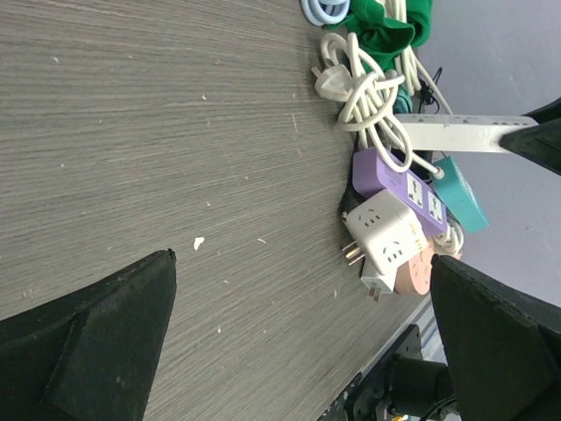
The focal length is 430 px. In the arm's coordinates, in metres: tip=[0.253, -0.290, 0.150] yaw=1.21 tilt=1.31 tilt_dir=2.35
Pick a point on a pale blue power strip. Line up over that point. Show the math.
Pale blue power strip: pixel (451, 187)
Where the gripper would land: (86, 273)
Gap right in the picture ≈ 0.409 m
Gap up in the picture ≈ 0.123 m
Picture right, in the arm's axes = (cos(yaw), sin(yaw)) = (cos(1.21), sin(1.21)) = (0.353, 0.936)
Picture up, in the arm's axes = (-sin(yaw), cos(yaw)) = (-0.936, 0.353)
Move = gap right * picture right + gap up * picture up = 0.409 * (0.353, 0.936) + 0.123 * (-0.936, 0.353) = (0.029, 0.426) m
New position = tip + move = (0.253, -0.290) + (0.029, 0.426) = (0.282, 0.136) m
Distance to move = sqrt(0.029^2 + 0.426^2) = 0.427 m
Already lined up (within 0.02 m)? 0.427 >= 0.02, so no
